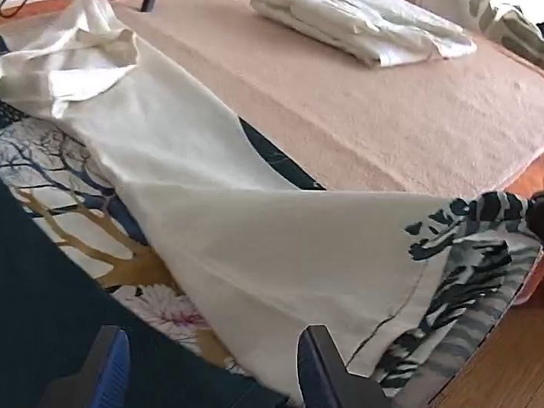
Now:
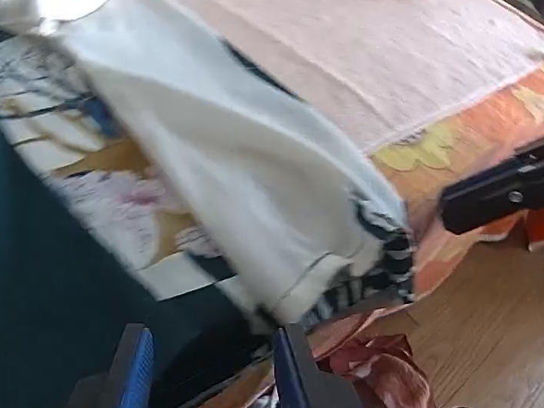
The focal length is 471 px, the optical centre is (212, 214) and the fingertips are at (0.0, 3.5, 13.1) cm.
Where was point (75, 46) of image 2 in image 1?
[91, 131]
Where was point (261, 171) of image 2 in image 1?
[302, 281]
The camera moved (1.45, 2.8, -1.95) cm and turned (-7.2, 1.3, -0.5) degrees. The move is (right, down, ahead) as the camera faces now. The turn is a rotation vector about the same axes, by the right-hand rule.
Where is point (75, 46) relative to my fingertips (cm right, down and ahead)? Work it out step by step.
Match in image 1: (91, 131)
Lens distortion: too large to triangulate
Estimated depth ≈ 31.4 cm
Right of the camera ≈ -10.0 cm
Down from the camera ≈ -12.2 cm
From the fingertips = (right, down, depth) - fingertips = (-10.0, -12.2, 31.4) - (0.0, 3.5, 13.1) = (-10.0, -15.7, 18.3) cm
Would closing now pinch that exact spot? no
